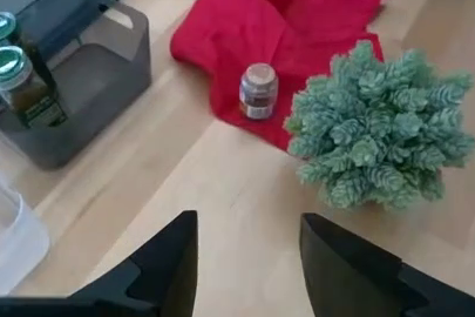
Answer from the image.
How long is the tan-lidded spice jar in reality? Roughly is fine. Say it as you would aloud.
six centimetres

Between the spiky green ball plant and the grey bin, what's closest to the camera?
the spiky green ball plant

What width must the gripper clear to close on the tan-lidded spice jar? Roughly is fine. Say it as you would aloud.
four centimetres

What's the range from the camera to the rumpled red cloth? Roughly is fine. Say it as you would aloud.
forty-five centimetres

